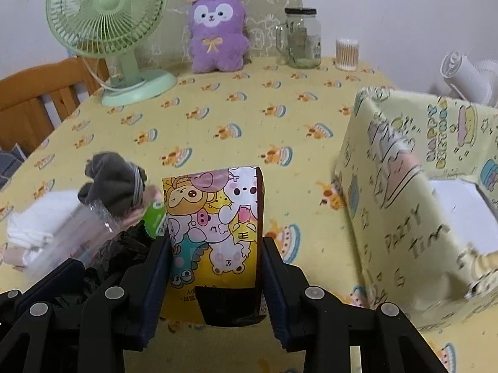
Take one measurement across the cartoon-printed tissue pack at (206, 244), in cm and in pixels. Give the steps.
True size ≈ 3.9 cm
Edges: (171, 244), (260, 245)
Size in the image = sqrt((260 - 171)^2 + (245 - 244)^2) = 89 px
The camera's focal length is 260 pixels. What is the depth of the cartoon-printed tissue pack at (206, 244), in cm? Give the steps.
Depth = focal length * true size / size in the image = 260 * 3.9 / 89 = 11.4 cm
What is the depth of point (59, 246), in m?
0.172
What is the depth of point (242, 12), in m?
0.488
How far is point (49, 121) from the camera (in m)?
0.777
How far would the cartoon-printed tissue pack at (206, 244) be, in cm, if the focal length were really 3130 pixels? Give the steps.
Depth = focal length * true size / size in the image = 3130 * 3.9 / 89 = 137.2 cm
